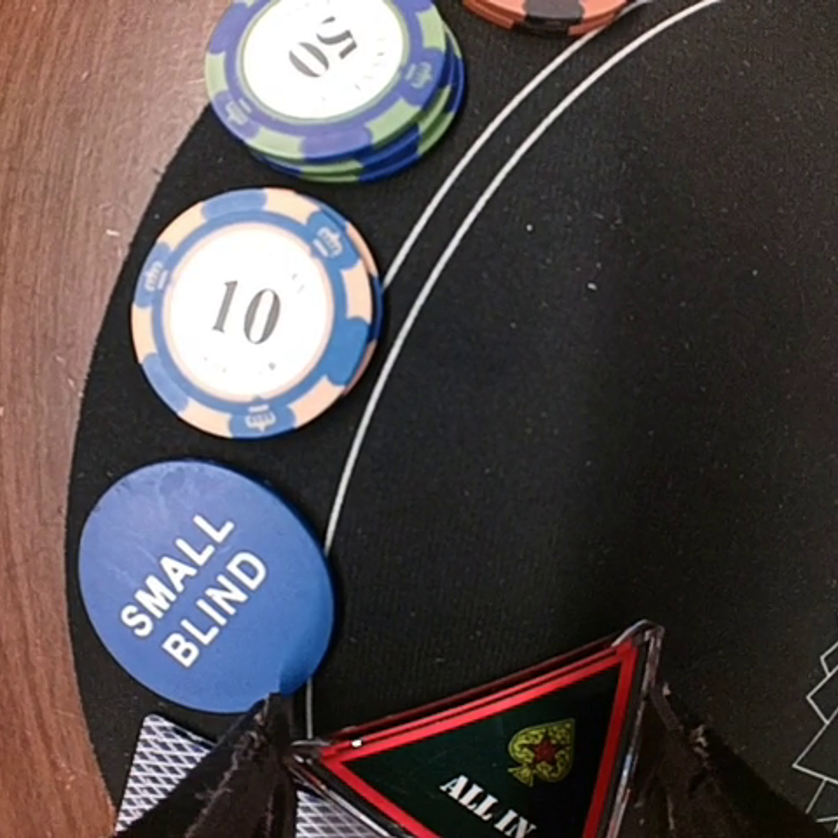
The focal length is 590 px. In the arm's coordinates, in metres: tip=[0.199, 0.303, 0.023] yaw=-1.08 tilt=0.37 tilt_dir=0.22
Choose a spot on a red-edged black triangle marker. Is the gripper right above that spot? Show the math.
Red-edged black triangle marker: pixel (529, 755)
Going straight down, the gripper lands at: (468, 729)
Error right in the image ≈ 0.011 m
Error up in the image ≈ -0.006 m
Image right, in the arm's axes = (cos(yaw), sin(yaw)) = (cos(-1.08), sin(-1.08)) = (0.471, -0.882)
Image up, in the arm's axes = (-sin(yaw), cos(yaw)) = (0.882, 0.471)
Move = error right · image right + error up · image up = 0.011 · (0.471, -0.882) + (-0.006) · (0.882, 0.471) = (0.000, -0.013) m
Goal = tip + move = (0.199, 0.303) + (0.000, -0.013) = (0.199, 0.290) m
Length of the move = √(0.000² + (-0.013)²) = 0.013 m
Lined up (within 0.02 m)? 0.013 < 0.02, so yes
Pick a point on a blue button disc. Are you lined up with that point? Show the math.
Blue button disc: pixel (208, 594)
Going straight down, the gripper lands at: (468, 729)
Error right in the image ≈ -0.044 m
Error up in the image ≈ 0.024 m
Image right, in the arm's axes = (cos(yaw), sin(yaw)) = (cos(-1.08), sin(-1.08)) = (0.471, -0.882)
Image up, in the arm's axes = (-sin(yaw), cos(yaw)) = (0.882, 0.471)
Move = error right · image right + error up · image up = -0.044 · (0.471, -0.882) + 0.024 · (0.882, 0.471) = (0.000, 0.050) m
Goal = tip + move = (0.199, 0.303) + (0.000, 0.050) = (0.199, 0.353) m
Length of the move = √(0.000² + 0.050²) = 0.050 m
Lined up (within 0.02 m)? 0.050 ≥ 0.02, so no
